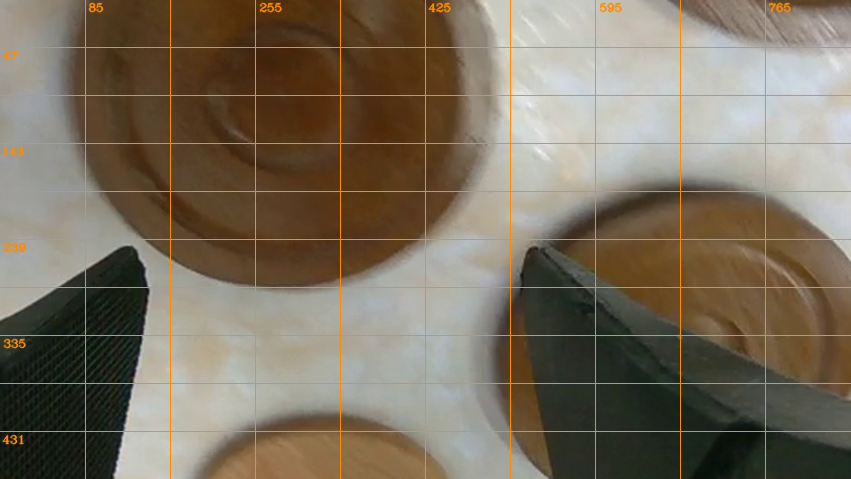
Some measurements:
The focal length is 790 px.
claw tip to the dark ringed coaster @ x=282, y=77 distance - 0.07 m.
